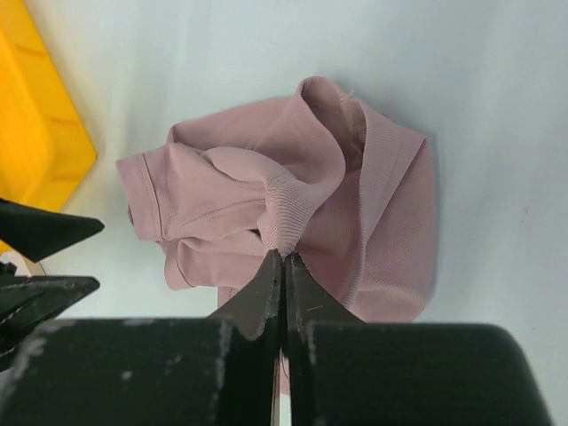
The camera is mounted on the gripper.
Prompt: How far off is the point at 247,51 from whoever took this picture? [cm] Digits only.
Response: 31.8

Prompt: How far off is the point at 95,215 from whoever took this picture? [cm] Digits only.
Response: 44.9

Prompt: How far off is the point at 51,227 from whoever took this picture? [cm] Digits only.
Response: 31.9

